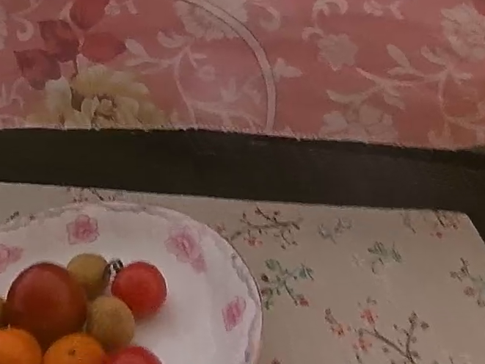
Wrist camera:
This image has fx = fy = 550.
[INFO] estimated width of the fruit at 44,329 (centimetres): 4.2
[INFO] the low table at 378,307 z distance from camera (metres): 0.292
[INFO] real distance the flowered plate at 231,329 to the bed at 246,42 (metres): 0.175
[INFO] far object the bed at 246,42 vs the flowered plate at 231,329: bed
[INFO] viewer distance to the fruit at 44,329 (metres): 0.260
